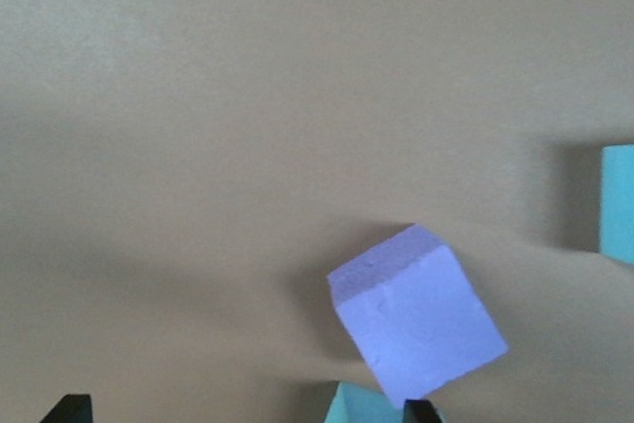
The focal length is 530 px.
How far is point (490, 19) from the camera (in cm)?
27.6
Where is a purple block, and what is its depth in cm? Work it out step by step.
Pixel: (408, 308)
Edges: (358, 347), (468, 282)
Span in pixels = sqrt((468 - 358)^2 + (347 - 282)^2) = 128 px
Physical span: about 5.8 cm
Depth = focal length * physical span / span in pixels = 530 * 5.8 / 128 = 24.0 cm
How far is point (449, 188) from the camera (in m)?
0.289
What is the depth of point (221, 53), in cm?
28.3
